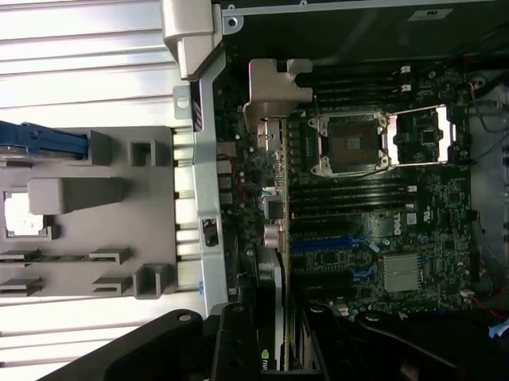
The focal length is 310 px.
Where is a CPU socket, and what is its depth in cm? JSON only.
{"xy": [351, 139], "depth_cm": 36.5}
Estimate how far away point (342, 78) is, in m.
0.360
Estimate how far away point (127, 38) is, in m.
0.372
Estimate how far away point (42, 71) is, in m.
0.375
